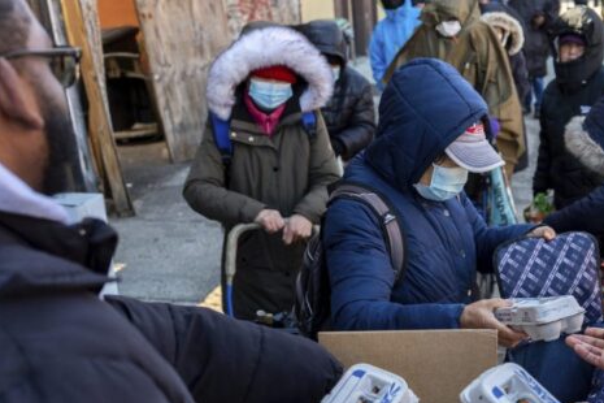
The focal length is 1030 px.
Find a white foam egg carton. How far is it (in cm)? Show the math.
Pixel: (543, 316)
Edge pixels: (495, 316), (585, 316)
Apparent size = 585 - 495 = 90 px
Real size ≈ 18.3 cm
Depth = focal length * real size / apparent size = 1030 * 18.3 / 90 = 209.4 cm
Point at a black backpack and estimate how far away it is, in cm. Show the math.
Pixel: (317, 260)
Edge pixels: (298, 328), (385, 200)
Apparent size = sqrt((385 - 298)^2 + (328 - 200)^2) = 155 px
Real size ≈ 36.6 cm
Depth = focal length * real size / apparent size = 1030 * 36.6 / 155 = 243.2 cm
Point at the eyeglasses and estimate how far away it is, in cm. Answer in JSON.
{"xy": [55, 59], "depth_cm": 146.1}
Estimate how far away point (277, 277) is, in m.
3.406
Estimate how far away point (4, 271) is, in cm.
124.2
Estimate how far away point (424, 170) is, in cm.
238.8
